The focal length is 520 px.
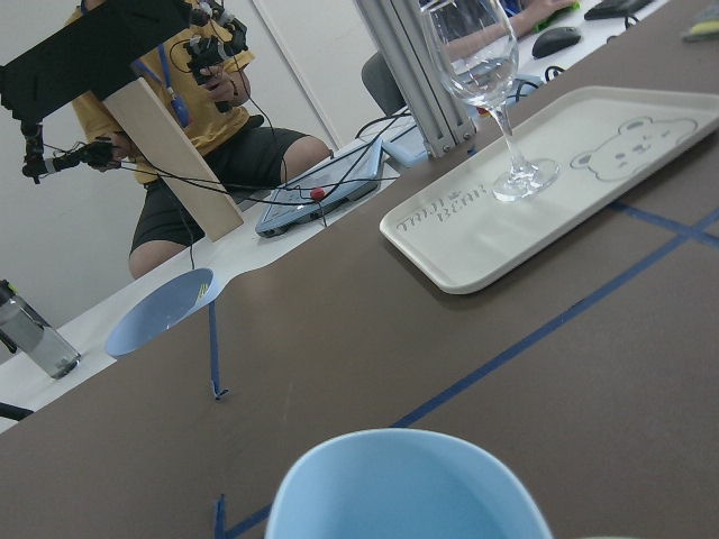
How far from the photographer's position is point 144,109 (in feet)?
3.77

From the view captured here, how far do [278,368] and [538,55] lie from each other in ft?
3.27

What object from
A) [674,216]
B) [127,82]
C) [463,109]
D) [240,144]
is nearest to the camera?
[674,216]

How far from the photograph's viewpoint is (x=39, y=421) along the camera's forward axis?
0.68 meters

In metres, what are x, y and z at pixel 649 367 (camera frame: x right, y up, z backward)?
(0.173, -0.057, -0.311)

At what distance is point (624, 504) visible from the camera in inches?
10.18

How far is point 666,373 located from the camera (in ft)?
0.99

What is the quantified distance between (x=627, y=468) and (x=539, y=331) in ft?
0.40

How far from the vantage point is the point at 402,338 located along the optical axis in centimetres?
44.9

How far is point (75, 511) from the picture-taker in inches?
19.02

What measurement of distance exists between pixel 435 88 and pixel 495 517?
0.60 meters

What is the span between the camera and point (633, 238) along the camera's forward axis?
406mm

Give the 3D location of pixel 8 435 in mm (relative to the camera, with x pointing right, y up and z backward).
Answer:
(-473, -219, -699)

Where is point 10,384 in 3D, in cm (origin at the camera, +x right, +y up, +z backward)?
(-79.4, -25.5, -118.3)

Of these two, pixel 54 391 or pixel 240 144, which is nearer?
pixel 54 391

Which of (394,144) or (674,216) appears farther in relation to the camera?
(394,144)

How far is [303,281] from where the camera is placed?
63.0 centimetres

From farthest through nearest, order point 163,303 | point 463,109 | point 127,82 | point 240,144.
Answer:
point 240,144
point 127,82
point 163,303
point 463,109

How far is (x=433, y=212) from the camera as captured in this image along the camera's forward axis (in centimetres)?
60.0

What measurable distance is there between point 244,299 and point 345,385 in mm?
277

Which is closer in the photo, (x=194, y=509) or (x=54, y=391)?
(x=194, y=509)

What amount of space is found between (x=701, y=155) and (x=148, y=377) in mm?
619

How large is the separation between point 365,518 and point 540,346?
217mm
